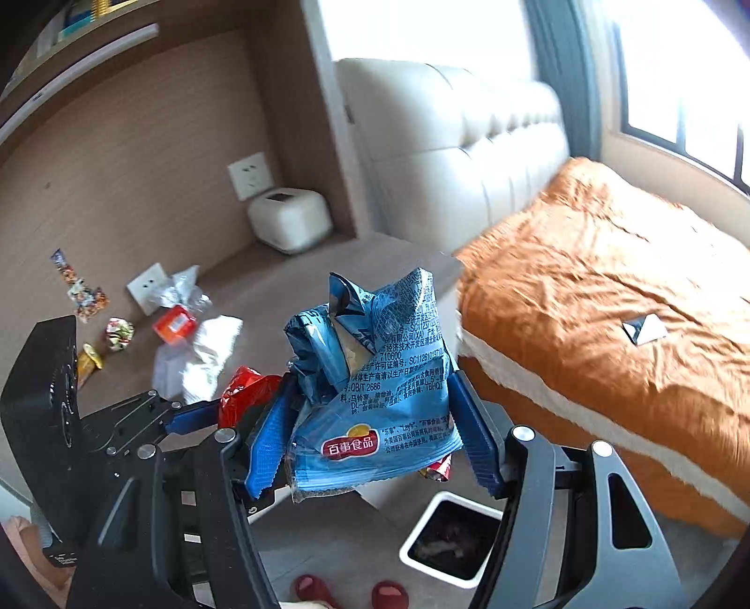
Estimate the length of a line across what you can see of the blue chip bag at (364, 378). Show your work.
Physical size ≈ 5.6 cm
Edges: (300, 387), (451, 368)
Apparent size = √((451 - 300)² + (387 - 368)²) = 152 px
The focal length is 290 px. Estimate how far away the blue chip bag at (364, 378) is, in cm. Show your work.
Distance from the camera = focal length · physical size / apparent size = 290 · 5.6 / 152 = 10.7 cm
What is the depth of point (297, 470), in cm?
9.1
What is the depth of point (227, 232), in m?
0.54
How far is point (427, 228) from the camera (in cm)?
68.7
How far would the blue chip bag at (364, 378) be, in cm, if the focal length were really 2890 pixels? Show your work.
Distance from the camera = focal length · physical size / apparent size = 2890 · 5.6 / 152 = 106.5 cm
